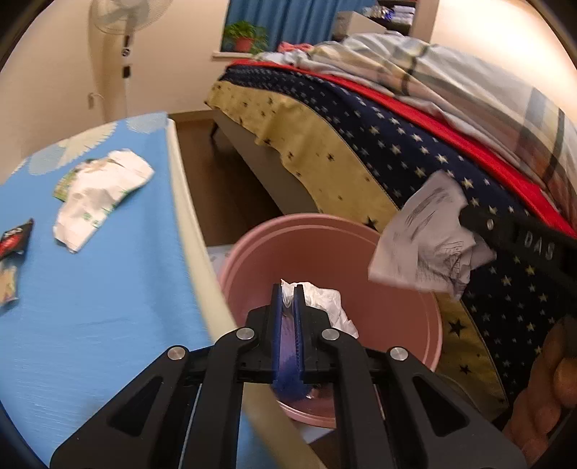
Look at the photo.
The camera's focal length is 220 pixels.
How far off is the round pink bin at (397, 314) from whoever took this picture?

about 27.9 centimeters

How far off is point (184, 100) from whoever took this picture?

about 116.0 centimeters

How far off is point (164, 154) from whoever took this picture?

about 25.7 centimeters

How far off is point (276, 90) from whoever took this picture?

about 44.7 centimeters

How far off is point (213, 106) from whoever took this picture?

about 91.4 centimeters

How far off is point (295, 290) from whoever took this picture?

about 11.4 centimeters

